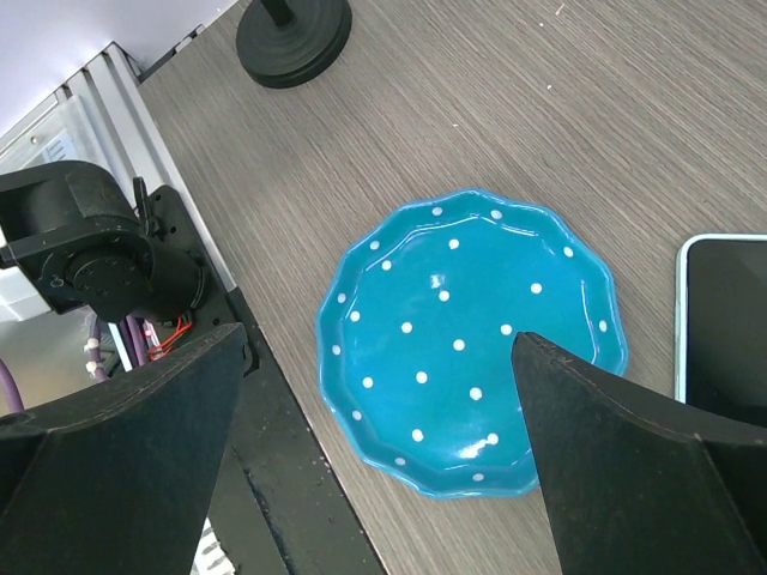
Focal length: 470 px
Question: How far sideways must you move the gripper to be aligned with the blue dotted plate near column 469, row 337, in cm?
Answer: right by 5.8 centimeters

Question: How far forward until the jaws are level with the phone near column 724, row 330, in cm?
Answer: about 7.0 centimeters

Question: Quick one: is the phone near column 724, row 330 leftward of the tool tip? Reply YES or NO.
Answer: NO

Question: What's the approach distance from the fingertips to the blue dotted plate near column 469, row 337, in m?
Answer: about 0.092 meters

